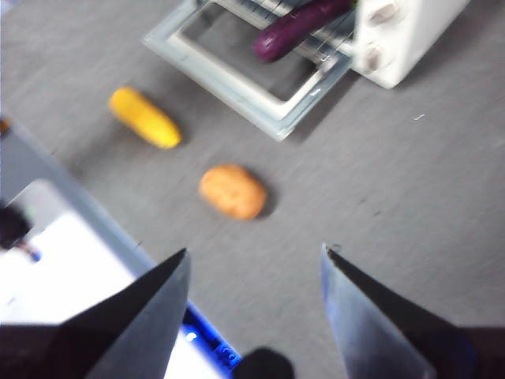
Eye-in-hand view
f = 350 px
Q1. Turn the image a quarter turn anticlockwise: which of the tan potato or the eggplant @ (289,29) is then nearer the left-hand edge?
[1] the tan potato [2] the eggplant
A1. 2

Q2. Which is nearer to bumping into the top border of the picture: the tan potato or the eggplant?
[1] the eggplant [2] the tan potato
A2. 1

